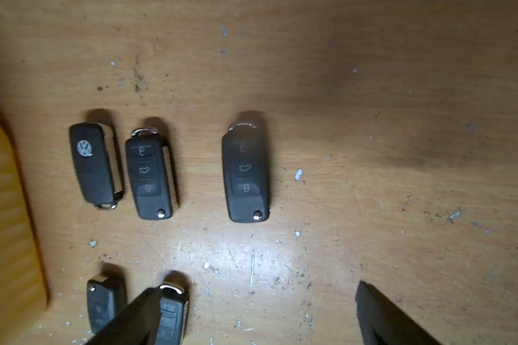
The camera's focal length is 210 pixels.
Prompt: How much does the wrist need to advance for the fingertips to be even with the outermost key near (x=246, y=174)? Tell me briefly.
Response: Approximately 7 centimetres.

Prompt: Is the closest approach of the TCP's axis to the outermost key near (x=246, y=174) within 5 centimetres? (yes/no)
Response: yes

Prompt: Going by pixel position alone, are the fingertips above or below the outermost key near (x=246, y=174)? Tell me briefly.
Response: In the photo, the fingertips are below the outermost key near (x=246, y=174).

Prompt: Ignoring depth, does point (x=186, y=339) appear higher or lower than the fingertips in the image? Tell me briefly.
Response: In the image, point (x=186, y=339) appears lower than the fingertips.

